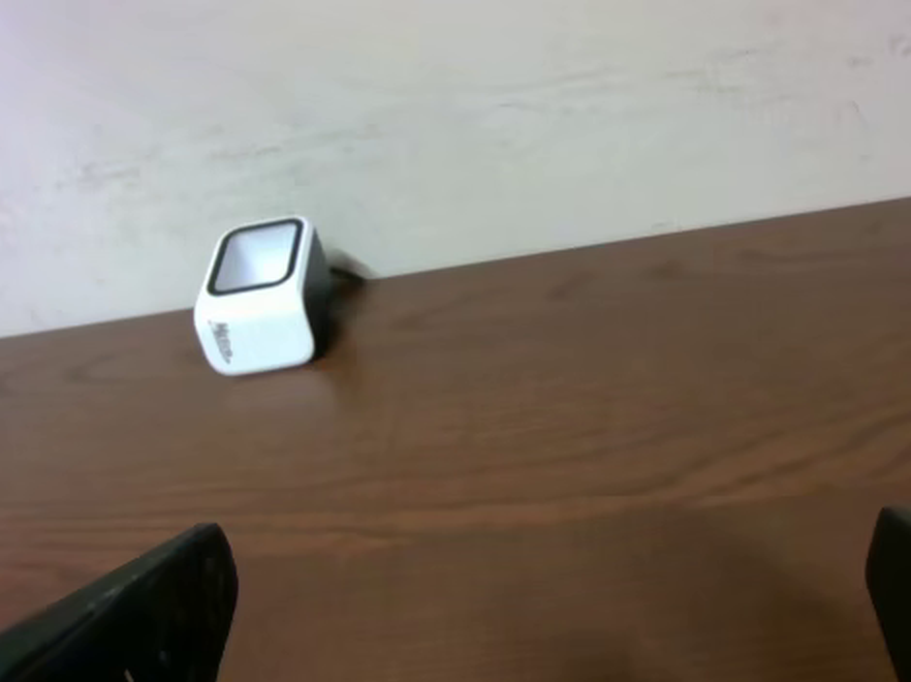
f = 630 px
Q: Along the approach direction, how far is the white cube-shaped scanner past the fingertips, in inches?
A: About 14.5 in, forward only.
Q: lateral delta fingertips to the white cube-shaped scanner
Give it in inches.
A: Best guess: 8.1 in to the left.
